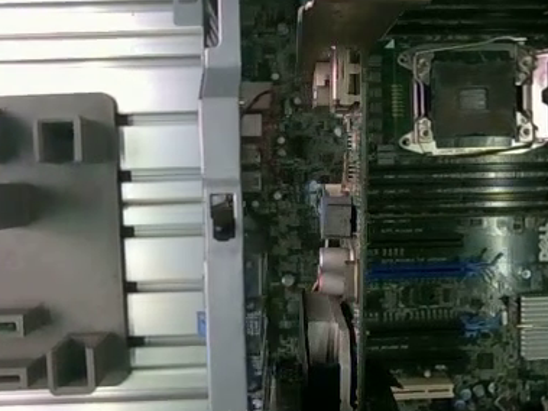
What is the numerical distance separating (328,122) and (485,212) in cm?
12.4

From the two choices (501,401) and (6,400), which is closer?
(501,401)

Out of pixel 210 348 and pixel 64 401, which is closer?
pixel 210 348

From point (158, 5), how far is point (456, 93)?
0.710 feet

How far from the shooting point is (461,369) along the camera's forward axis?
39.0cm

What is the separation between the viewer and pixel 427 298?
1.277 feet

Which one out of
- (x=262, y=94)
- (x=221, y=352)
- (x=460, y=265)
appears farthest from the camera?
(x=460, y=265)

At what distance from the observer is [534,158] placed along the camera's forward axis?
382mm

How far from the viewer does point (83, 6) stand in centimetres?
40.7

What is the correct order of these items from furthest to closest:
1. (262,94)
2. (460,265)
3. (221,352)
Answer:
(460,265), (262,94), (221,352)

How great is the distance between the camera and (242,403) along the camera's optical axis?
9.55 inches

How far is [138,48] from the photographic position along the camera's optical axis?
407 millimetres

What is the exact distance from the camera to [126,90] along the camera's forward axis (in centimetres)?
40.8

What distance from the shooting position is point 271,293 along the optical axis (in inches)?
15.44

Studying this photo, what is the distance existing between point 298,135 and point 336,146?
0.027m

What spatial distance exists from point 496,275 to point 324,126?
0.158m

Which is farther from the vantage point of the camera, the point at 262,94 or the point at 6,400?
the point at 6,400

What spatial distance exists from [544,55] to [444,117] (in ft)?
0.250

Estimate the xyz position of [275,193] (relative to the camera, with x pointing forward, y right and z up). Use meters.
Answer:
(0.380, 0.001, 0.008)

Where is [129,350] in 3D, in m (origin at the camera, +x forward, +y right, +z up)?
(0.416, -0.104, -0.105)

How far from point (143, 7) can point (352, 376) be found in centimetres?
34.4

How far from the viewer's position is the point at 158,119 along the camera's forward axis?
408mm

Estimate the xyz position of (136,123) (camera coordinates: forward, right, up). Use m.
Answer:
(0.409, -0.097, 0.058)
